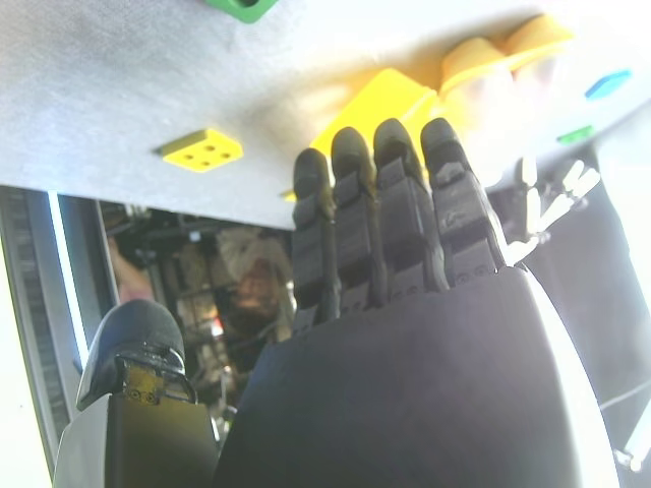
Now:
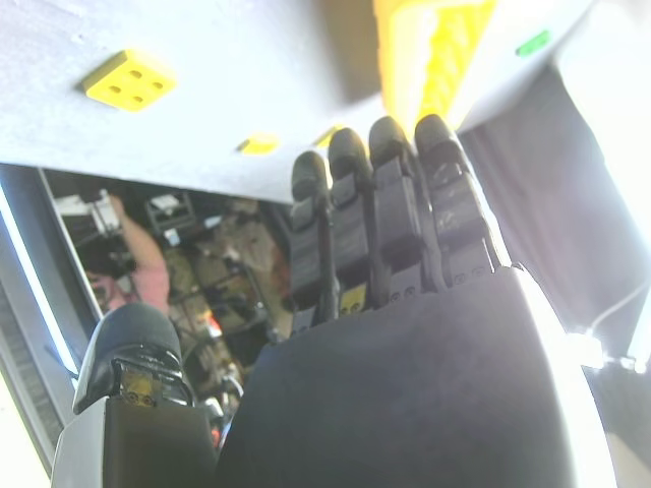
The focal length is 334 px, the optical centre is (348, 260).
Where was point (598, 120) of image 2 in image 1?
[627, 214]
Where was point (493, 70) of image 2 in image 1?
[532, 151]
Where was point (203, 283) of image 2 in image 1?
[215, 283]
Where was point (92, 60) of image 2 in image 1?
[174, 134]
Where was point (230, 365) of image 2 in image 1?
[226, 367]
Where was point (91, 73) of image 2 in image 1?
[170, 143]
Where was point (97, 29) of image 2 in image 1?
[186, 115]
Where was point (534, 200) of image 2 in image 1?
[551, 273]
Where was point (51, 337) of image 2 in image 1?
[75, 340]
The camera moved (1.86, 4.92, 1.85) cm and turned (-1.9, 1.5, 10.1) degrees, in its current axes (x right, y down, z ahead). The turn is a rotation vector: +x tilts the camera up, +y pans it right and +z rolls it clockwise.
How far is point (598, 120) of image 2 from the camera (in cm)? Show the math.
In image 1: (627, 214)
Lens distortion: small
Corrected for the turn = (627, 214) rotated by (1.9, -1.5, -10.1) degrees = (601, 157)
Parallax in y = 157 - 120 = 37 px
Pixels from centre = 157 - 260 = -103 px
Depth = (focal length × move down - pixels from centre × move ahead) / parallax = (334 × 4.92 - (-103) × 1.85) / 37 = (1643.28 - (-190.55)) / 37 = 1833.83 / 37 = 49.6 cm
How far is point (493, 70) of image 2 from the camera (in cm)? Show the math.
In image 1: (532, 151)
Lens distortion: small
Corrected for the turn = (532, 151) rotated by (1.9, -1.5, -10.1) degrees = (500, 110)
Parallax in y = 110 - 70 = 40 px
Pixels from centre = 110 - 260 = -150 px
Depth = (focal length × move down - pixels from centre × move ahead) / parallax = (334 × 4.92 - (-150) × 1.85) / 40 = (1643.28 - (-277.5)) / 40 = 1920.78 / 40 = 48.0 cm
